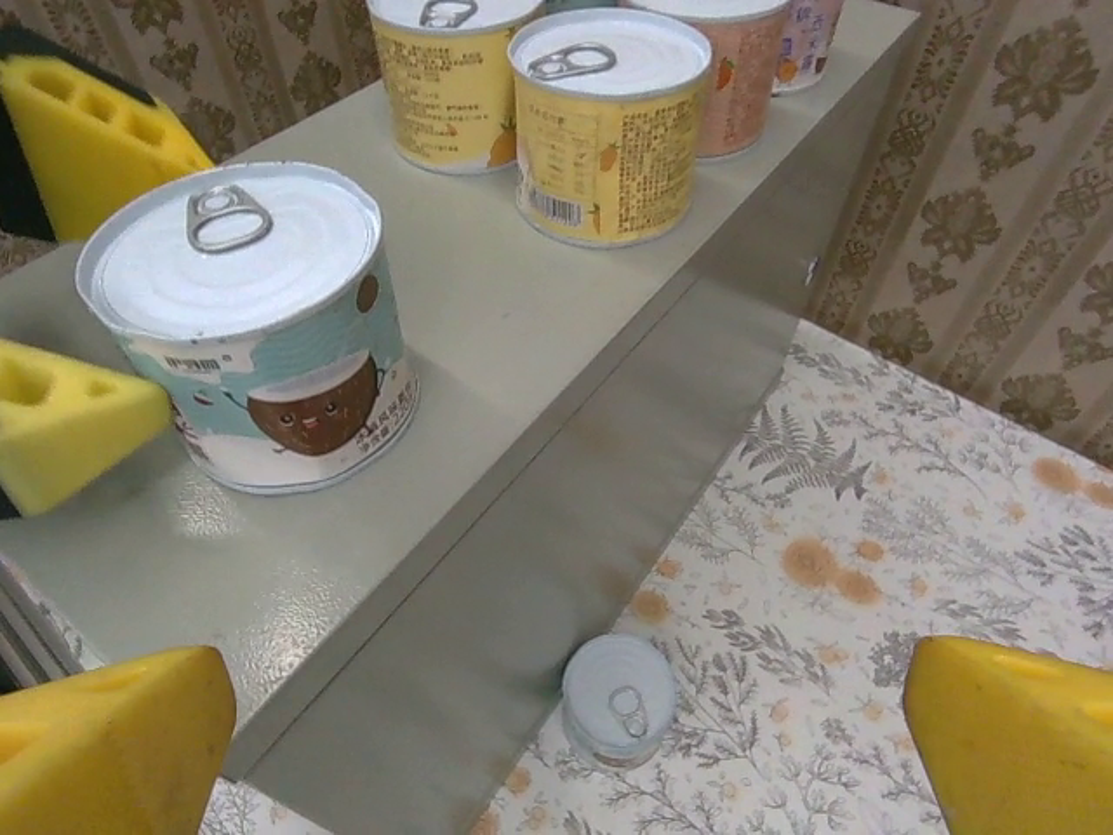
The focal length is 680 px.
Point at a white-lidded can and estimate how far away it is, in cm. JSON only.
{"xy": [619, 686], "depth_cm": 44.6}
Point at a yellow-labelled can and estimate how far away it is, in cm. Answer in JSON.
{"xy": [442, 47], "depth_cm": 26.4}
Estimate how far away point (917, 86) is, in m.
0.56
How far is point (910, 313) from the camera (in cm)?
68.8
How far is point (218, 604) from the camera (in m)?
0.17
